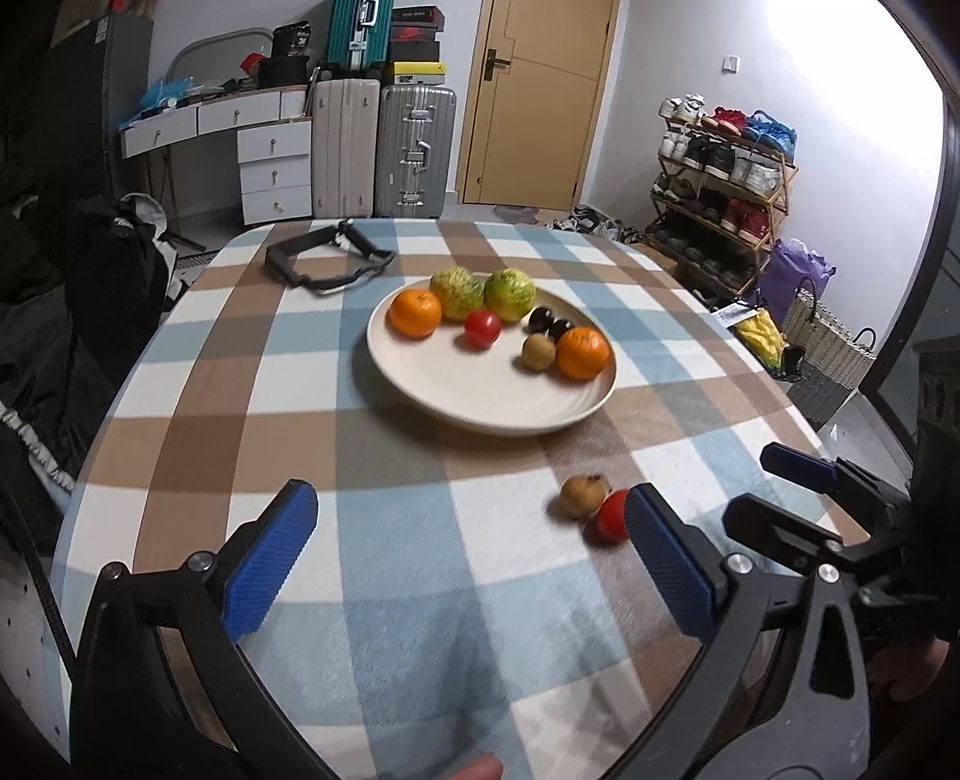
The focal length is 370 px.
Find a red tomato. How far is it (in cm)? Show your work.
Pixel: (481, 329)
Endpoints: (469, 341), (495, 315)
Size in pixels = √((495 - 469)² + (341 - 315)²) = 37 px
Actual size ≈ 3.0 cm
Distance = focal length × actual size / size in pixels = 370 × 3.0 / 37 = 30.0 cm
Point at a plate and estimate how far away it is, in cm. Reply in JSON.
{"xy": [481, 391], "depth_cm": 26.5}
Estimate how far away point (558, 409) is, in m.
0.26
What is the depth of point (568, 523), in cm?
19.4
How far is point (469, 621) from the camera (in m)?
0.15
